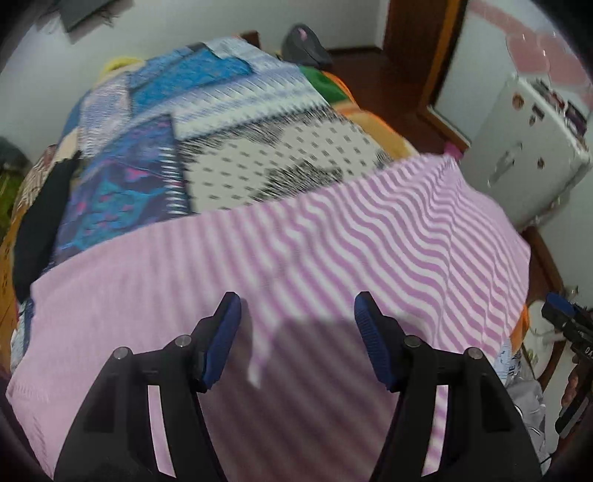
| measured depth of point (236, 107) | 0.27 m. |
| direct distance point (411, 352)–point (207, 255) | 0.13 m. |
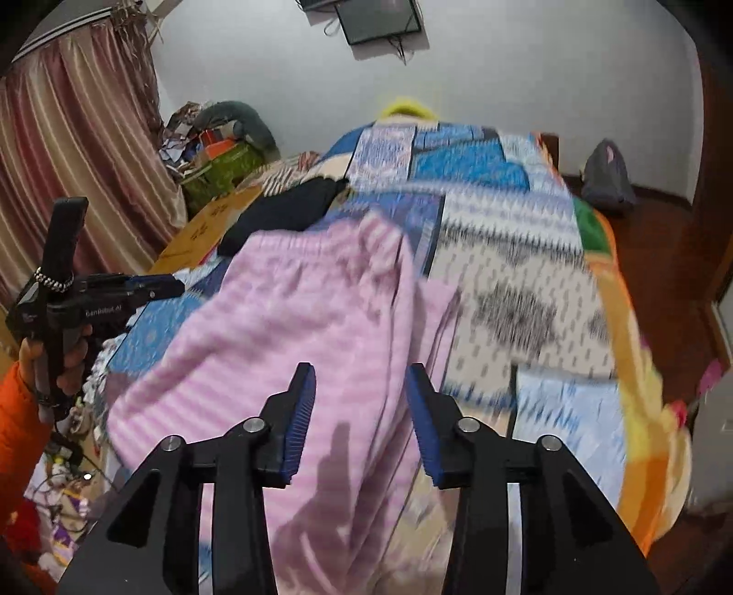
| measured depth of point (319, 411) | 0.17 m. |
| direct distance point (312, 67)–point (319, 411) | 1.77 m. |
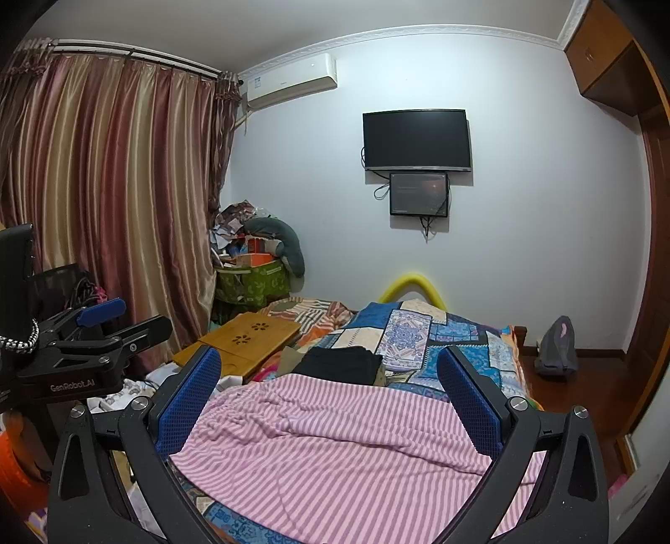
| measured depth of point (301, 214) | 2.01 m. |
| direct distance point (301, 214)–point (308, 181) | 0.27 m. |
